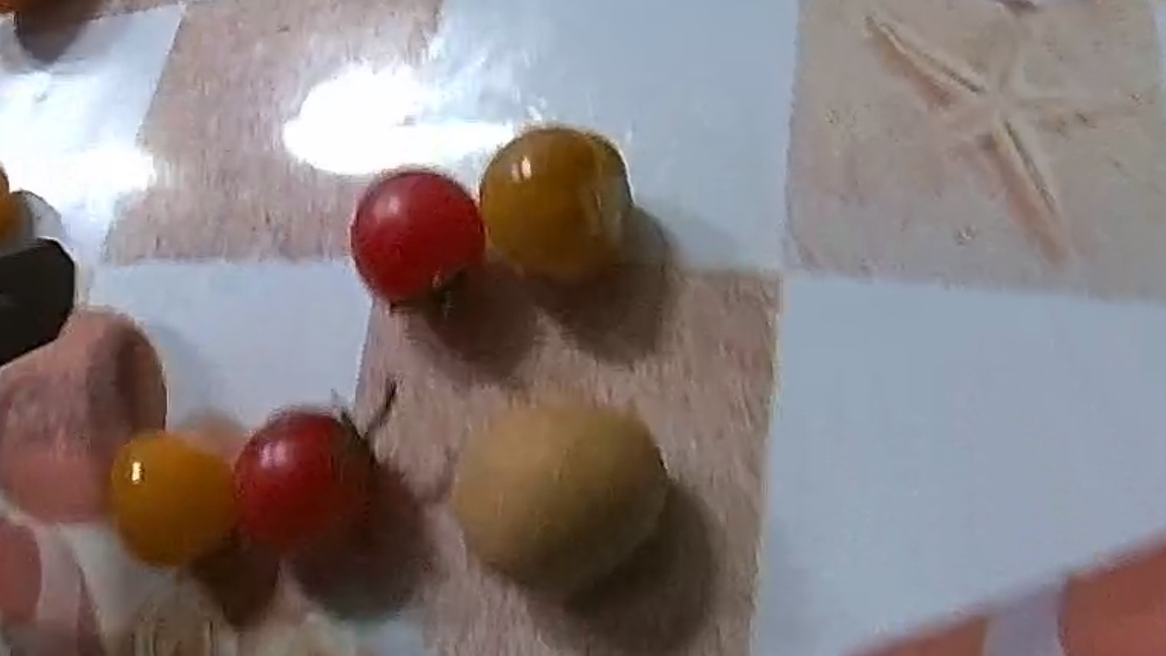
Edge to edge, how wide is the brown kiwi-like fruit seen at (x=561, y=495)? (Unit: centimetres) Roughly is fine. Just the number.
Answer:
3
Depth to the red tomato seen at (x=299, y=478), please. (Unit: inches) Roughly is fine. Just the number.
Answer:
5
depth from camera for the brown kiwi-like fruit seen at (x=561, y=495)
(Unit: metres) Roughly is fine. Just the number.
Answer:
0.12
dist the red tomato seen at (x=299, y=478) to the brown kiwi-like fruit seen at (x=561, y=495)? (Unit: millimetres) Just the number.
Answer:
40
